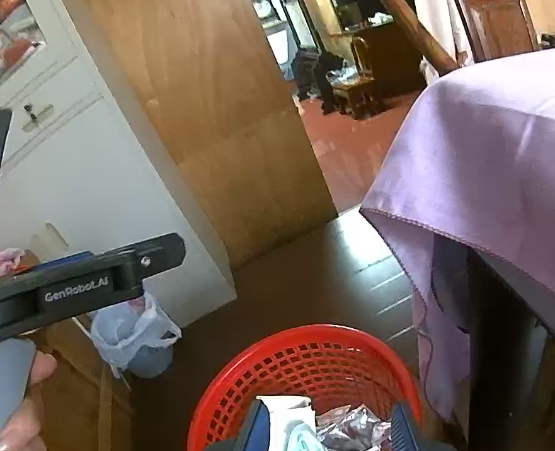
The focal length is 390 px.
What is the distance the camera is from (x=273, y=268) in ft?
4.932

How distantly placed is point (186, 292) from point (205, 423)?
3.459 ft

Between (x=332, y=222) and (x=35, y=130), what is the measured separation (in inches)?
46.96

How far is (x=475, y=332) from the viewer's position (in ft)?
1.133

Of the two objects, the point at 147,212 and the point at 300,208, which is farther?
the point at 300,208

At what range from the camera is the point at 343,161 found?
7.857ft

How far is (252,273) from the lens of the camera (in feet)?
5.034

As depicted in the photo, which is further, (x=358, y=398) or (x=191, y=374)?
(x=191, y=374)

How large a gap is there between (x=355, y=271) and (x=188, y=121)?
2.768 ft

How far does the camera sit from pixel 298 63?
369.4cm

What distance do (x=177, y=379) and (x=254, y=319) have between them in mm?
332

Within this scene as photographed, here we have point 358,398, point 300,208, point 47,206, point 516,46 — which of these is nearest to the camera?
point 358,398

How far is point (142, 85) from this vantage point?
1.331 metres

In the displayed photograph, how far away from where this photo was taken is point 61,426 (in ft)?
2.513

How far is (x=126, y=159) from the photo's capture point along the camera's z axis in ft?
3.547

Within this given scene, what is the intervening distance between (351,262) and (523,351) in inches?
40.33

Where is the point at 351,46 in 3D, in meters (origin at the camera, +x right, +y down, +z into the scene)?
(0.569, -1.588, 3.091)

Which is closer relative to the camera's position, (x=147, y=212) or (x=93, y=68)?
(x=93, y=68)

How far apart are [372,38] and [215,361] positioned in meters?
2.839

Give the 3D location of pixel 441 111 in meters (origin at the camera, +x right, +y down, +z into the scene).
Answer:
(0.095, -0.073, 0.215)

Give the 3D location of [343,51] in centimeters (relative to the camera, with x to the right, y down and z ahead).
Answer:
(53.7, -163.7, 332.4)

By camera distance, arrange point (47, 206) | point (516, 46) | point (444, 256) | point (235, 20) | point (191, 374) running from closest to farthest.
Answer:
1. point (444, 256)
2. point (516, 46)
3. point (47, 206)
4. point (191, 374)
5. point (235, 20)

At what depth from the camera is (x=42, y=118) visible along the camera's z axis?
0.930 m
